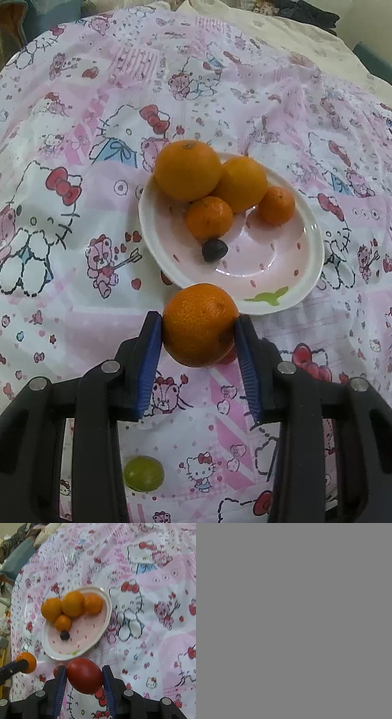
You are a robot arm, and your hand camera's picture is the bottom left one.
Looking at the picture, what's the actual width of the red tomato seen at (85, 678), in cm? Return JSON.
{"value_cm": 3.8}
How far is the red tomato seen at (85, 678) from me, looking through this camera, in cm? Return JSON.
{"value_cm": 10.8}
